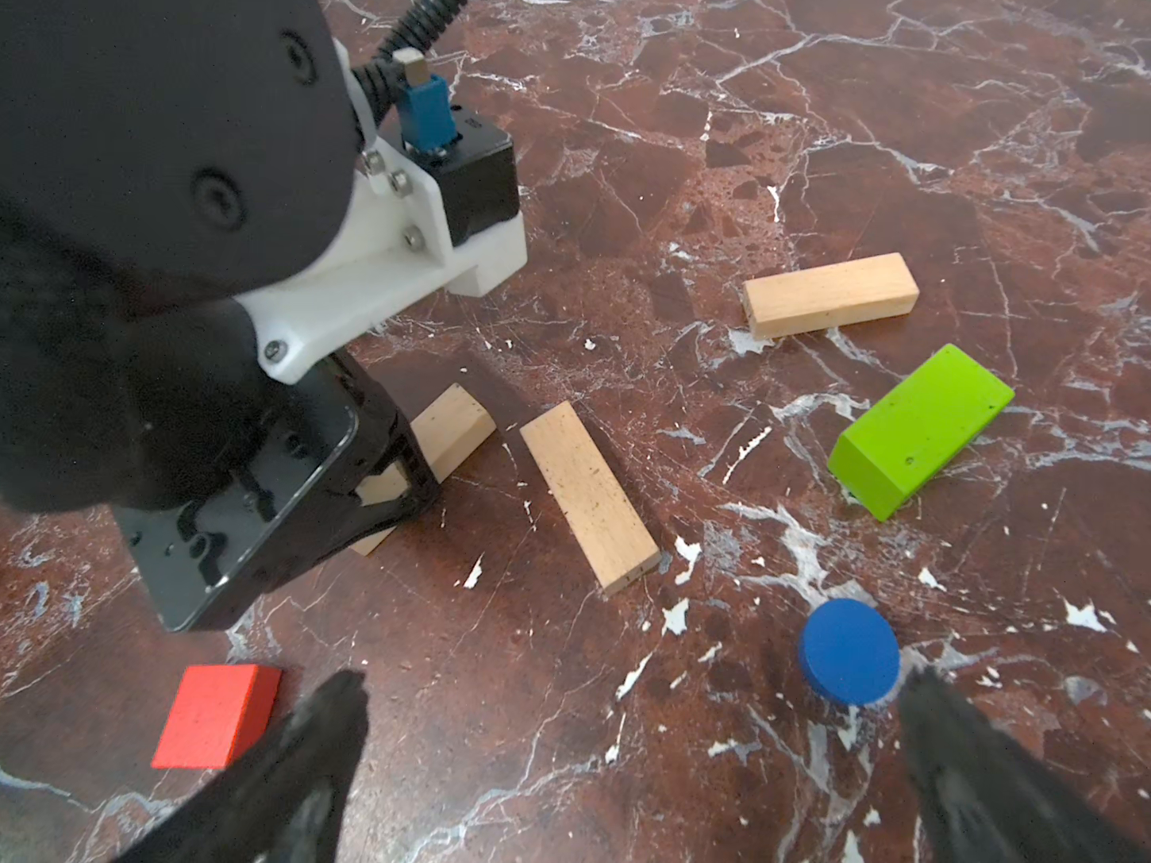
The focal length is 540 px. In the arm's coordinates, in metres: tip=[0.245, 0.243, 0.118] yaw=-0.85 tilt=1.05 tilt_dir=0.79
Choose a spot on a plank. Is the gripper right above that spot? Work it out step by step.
Plank: at (607, 527)
Spot straight below the gripper: (661, 731)
Error right in the image ≈ -0.018 m
Error up in the image ≈ 0.063 m
Image right, in the arm's axes = (cos(yaw), sin(yaw)) = (cos(-0.85), sin(-0.85)) = (0.660, -0.751)
Image up, in the arm's axes = (-sin(yaw), cos(yaw)) = (0.751, 0.660)
Move = error right × image right + error up × image up = -0.018 × (0.660, -0.751) + 0.063 × (0.751, 0.660) = (0.035, 0.055) m
Goal = tip + move = (0.245, 0.243) + (0.035, 0.055) = (0.280, 0.298) m
Length of the move = √(0.035² + 0.055²) = 0.065 m
Lined up (within 0.02 m)? 0.065 ≥ 0.02, so no
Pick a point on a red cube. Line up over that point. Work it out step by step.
Red cube: at (221, 712)
Spot straight below the gripper: (661, 731)
Error right in the image ≈ -0.156 m
Error up in the image ≈ 0.007 m
Image right, in the arm's axes = (cos(yaw), sin(yaw)) = (cos(-0.85), sin(-0.85)) = (0.660, -0.751)
Image up, in the arm's axes = (-sin(yaw), cos(yaw)) = (0.751, 0.660)
Move = error right × image right + error up × image up = -0.156 × (0.660, -0.751) + 0.007 × (0.751, 0.660) = (-0.098, 0.122) m
Goal = tip + move = (0.245, 0.243) + (-0.098, 0.122) = (0.147, 0.365) m
Length of the move = √((-0.098)² + 0.122²) = 0.156 m
Lined up to begin with (within 0.02 m)? 0.156 ≥ 0.02, so no
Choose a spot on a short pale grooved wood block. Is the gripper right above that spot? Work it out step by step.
Short pale grooved wood block: at (453, 424)
Spot straight below the gripper: (661, 731)
Error right in the image ≈ -0.087 m
Error up in the image ≈ 0.111 m
Image right, in the arm's axes = (cos(yaw), sin(yaw)) = (cos(-0.85), sin(-0.85)) = (0.660, -0.751)
Image up, in the arm's axes = (-sin(yaw), cos(yaw)) = (0.751, 0.660)
Move = error right × image right + error up × image up = -0.087 × (0.660, -0.751) + 0.111 × (0.751, 0.660) = (0.026, 0.139) m
Goal = tip + move = (0.245, 0.243) + (0.026, 0.139) = (0.271, 0.382) m
Length of the move = √(0.026² + 0.139²) = 0.141 m
Lined up (within 0.02 m)? 0.141 ≥ 0.02, so no
